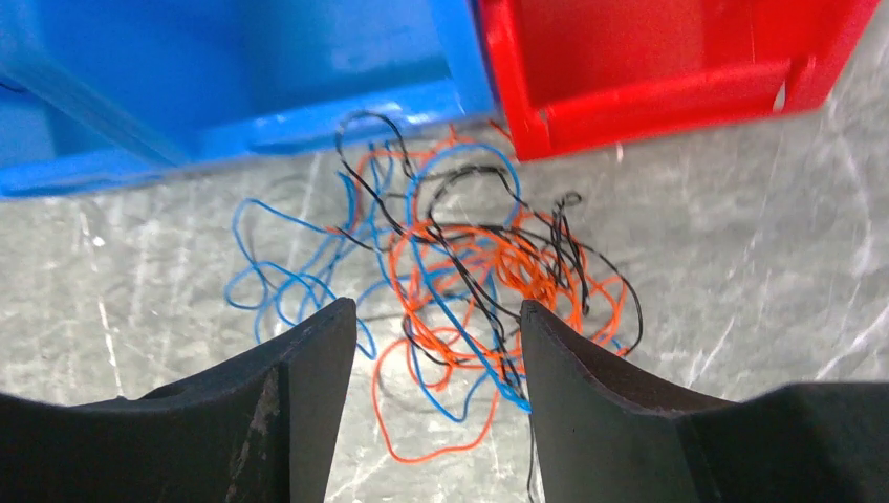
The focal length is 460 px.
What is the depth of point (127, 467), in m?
0.050
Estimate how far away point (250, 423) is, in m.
0.071
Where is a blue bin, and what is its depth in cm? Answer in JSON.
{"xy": [201, 81], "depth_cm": 21.7}
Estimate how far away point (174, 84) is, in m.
0.201
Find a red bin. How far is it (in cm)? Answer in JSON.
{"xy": [619, 70], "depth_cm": 21.5}
